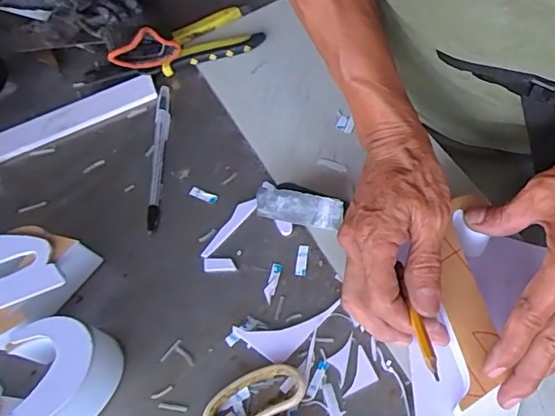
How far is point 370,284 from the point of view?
1.038ft

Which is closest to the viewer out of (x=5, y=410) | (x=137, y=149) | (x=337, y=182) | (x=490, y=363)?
(x=490, y=363)

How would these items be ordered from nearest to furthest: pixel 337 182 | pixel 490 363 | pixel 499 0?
pixel 499 0 < pixel 490 363 < pixel 337 182

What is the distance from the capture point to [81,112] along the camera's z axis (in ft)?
1.754

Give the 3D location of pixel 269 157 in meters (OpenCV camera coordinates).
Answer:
(-0.004, -0.045, 0.468)

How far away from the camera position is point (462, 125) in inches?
16.04

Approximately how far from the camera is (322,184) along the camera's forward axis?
1.455 ft

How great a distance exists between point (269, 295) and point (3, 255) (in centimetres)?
19.1

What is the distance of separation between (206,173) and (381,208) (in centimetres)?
20.5

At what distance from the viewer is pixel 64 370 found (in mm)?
374

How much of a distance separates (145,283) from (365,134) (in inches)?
8.44

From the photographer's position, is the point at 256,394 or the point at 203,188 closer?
the point at 256,394

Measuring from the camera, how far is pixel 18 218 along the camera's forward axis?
488 millimetres

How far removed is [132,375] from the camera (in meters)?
0.407

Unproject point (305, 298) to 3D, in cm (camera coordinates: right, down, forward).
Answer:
(2.4, 7.0, 40.4)

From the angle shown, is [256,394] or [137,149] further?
[137,149]

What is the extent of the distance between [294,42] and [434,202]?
0.913ft

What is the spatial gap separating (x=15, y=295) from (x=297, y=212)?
8.06 inches

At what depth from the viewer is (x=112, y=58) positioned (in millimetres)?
511

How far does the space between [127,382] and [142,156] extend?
0.196 m

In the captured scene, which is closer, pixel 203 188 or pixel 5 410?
pixel 5 410

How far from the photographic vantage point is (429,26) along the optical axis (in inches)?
12.17

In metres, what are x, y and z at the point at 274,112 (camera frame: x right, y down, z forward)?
(0.001, -0.091, 0.492)
